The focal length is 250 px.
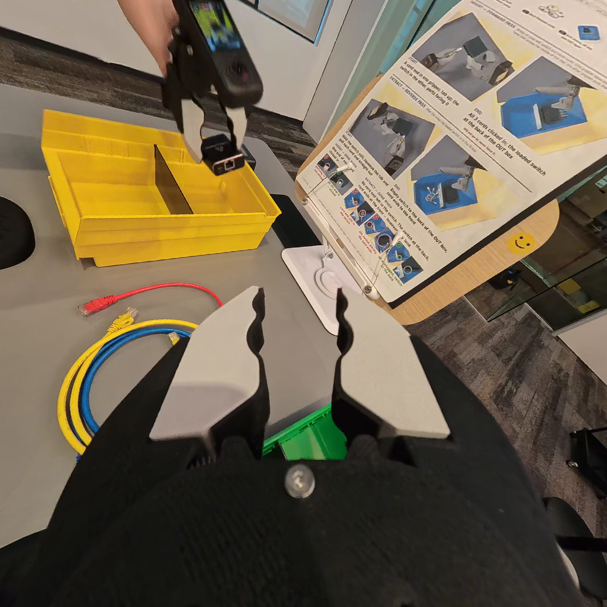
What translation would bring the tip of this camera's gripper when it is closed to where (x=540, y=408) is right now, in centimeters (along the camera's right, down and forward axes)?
(184.3, 82.5, 183.7)

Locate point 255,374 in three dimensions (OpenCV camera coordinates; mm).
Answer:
(-15, 22, 78)

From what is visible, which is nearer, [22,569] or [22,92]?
[22,569]

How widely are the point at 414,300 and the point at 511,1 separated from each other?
39.7 cm

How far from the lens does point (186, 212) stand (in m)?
0.412

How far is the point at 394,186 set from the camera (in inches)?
14.63

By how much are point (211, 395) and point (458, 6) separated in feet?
1.829

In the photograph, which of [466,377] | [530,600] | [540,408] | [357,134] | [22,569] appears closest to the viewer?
[530,600]

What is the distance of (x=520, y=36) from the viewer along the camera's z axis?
0.310 m

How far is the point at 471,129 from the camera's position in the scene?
0.319 m

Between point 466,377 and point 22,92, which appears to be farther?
point 466,377

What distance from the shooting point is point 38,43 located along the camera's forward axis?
70.27 inches

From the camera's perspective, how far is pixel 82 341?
0.998 ft

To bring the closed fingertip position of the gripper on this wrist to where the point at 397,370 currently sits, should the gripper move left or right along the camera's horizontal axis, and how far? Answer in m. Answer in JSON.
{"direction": "right", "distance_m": 0.031}

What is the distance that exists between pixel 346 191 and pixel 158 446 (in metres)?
0.425

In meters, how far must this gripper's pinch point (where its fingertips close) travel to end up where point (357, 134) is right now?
0.375

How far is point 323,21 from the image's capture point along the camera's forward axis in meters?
2.550

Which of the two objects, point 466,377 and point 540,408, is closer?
point 466,377

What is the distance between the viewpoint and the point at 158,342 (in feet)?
1.120

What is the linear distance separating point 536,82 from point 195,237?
479 mm

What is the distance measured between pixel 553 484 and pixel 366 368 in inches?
93.50

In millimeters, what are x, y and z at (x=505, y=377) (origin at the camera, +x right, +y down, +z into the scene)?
(1599, 584, 2015)

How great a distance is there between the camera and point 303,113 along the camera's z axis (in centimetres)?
320.8

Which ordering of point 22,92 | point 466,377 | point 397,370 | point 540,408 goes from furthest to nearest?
point 540,408 > point 466,377 > point 22,92 > point 397,370

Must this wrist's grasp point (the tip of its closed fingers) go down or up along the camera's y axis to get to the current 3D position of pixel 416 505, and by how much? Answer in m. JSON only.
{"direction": "down", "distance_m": 0.044}

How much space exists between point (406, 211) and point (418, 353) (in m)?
0.331

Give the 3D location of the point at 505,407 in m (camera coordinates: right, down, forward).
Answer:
(1.427, 0.730, 1.795)
